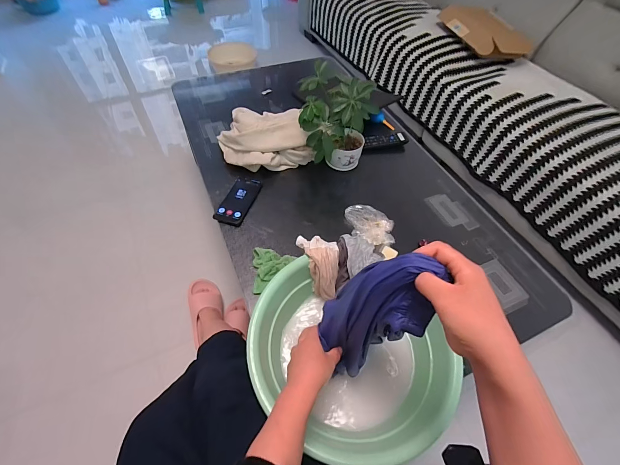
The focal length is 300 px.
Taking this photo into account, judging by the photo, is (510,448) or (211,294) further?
(211,294)

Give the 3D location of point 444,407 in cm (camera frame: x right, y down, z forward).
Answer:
(20.4, 26.6, 46.0)

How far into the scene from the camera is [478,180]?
132.6cm

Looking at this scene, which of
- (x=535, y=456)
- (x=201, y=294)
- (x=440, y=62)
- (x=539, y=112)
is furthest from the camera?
(x=440, y=62)

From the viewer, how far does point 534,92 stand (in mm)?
1198

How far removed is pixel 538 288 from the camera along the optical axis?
28.34 inches

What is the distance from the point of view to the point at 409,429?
1.480 feet

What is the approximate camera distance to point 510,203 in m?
1.245

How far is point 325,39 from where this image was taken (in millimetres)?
2003

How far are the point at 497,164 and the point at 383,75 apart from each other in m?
0.774

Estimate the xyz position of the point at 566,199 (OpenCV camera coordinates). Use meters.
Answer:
(0.892, -0.115, 1.056)

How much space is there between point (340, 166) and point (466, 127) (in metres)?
0.740

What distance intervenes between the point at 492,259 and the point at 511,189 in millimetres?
632

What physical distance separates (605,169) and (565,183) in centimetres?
10.8

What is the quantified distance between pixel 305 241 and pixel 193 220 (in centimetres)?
91.0

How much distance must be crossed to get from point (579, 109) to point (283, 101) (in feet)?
3.692

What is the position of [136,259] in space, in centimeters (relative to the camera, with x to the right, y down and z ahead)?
(-68.8, 10.6, 120.0)

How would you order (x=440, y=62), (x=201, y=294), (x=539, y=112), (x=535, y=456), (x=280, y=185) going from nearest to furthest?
1. (x=535, y=456)
2. (x=280, y=185)
3. (x=201, y=294)
4. (x=539, y=112)
5. (x=440, y=62)

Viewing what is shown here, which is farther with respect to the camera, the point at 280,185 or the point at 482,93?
the point at 482,93

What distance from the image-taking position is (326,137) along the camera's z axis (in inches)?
28.01

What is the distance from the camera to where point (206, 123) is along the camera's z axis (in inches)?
39.74

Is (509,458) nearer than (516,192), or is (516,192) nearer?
(509,458)

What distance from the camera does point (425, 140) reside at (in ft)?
4.978
